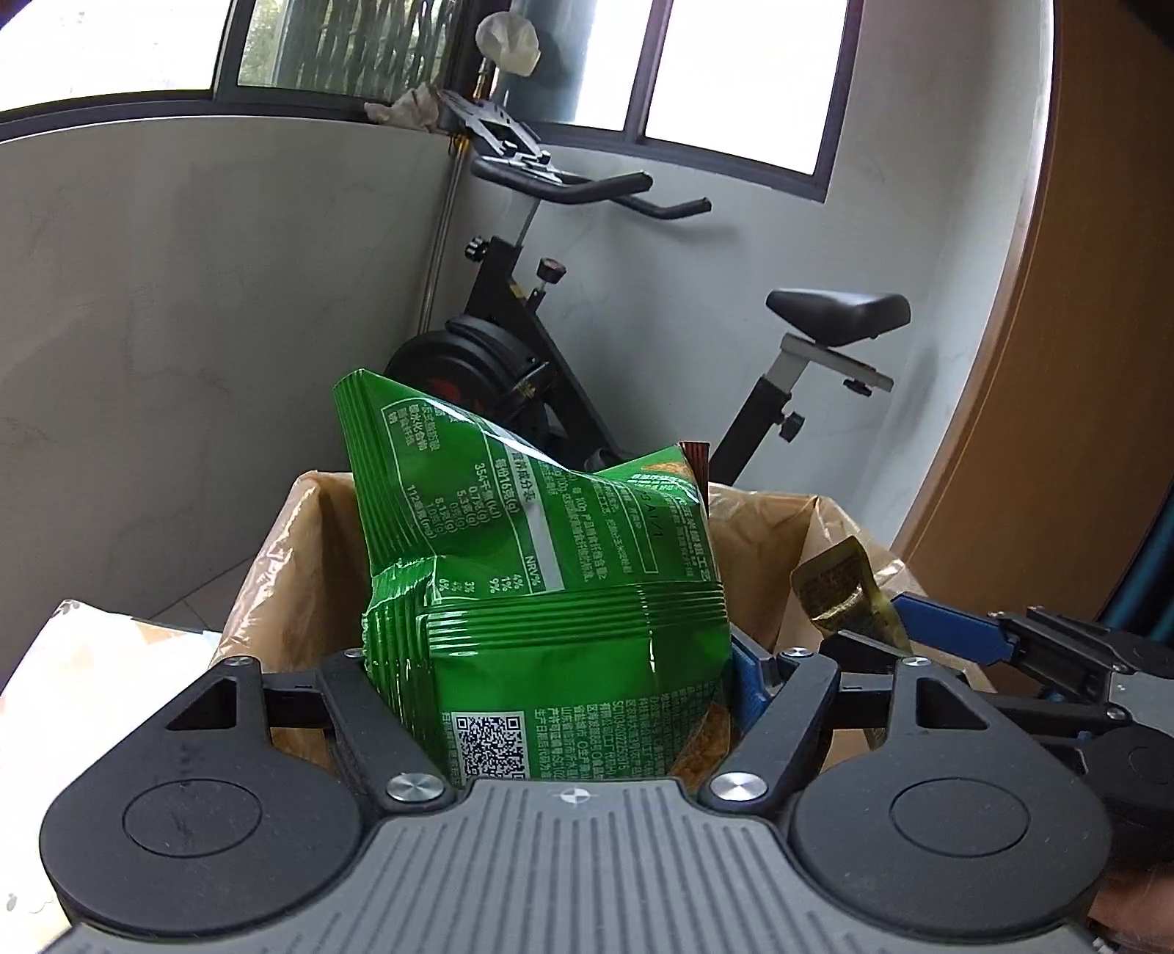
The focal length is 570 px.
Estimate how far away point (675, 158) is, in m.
1.120
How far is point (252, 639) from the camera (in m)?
0.149
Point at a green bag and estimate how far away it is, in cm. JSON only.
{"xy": [548, 627], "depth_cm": 10.4}
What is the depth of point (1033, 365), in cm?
44.4
